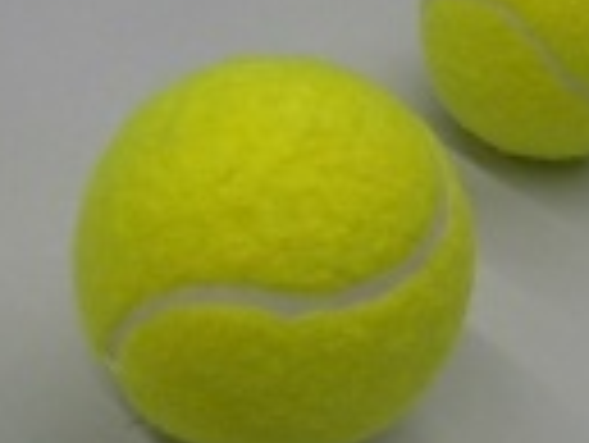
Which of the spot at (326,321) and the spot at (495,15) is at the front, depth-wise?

the spot at (326,321)

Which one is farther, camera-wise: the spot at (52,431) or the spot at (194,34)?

the spot at (194,34)

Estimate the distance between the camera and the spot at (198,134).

14.5 centimetres

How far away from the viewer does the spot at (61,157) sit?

23.6 centimetres

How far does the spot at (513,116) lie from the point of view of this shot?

23.3 centimetres

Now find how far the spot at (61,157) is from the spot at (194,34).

6.6 centimetres

